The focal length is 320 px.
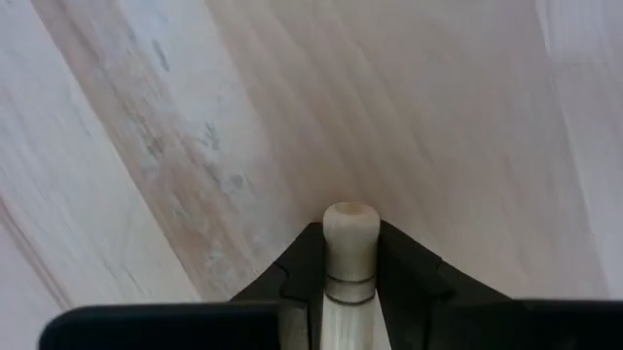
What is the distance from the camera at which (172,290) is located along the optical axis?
0.105m

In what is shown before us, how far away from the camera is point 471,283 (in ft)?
0.210

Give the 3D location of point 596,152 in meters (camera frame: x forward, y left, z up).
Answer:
(0.095, -0.086, 0.008)

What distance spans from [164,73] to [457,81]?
3.31 inches

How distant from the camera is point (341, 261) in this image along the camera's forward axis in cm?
8.5

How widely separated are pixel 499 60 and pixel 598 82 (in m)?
0.030

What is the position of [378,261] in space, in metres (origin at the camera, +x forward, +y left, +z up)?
(0.089, -0.018, -0.023)

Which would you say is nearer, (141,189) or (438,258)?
(438,258)

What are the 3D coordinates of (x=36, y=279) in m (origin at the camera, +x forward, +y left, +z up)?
(0.104, 0.092, -0.034)

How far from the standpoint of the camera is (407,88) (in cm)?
9.1

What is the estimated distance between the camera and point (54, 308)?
10.6 centimetres

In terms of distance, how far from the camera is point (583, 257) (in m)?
0.103

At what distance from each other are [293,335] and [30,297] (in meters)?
0.113

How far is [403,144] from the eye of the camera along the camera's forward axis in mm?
94

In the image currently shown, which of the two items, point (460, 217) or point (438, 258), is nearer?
point (438, 258)

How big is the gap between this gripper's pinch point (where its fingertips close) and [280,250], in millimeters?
23

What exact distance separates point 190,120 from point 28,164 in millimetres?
53

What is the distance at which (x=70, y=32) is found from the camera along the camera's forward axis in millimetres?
87

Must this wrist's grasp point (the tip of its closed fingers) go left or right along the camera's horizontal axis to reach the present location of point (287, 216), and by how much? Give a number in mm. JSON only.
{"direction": "left", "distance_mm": 18}

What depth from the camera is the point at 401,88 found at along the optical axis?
9.1 cm

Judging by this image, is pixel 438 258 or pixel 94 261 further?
pixel 94 261

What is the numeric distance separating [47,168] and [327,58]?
9.2 cm

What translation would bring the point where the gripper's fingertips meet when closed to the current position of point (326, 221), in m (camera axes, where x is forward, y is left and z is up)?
(-0.022, 0.007, 0.007)

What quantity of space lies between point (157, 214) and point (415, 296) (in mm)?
79

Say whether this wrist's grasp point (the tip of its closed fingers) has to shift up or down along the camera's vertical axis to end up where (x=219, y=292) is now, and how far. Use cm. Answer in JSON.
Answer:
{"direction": "down", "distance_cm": 1.9}
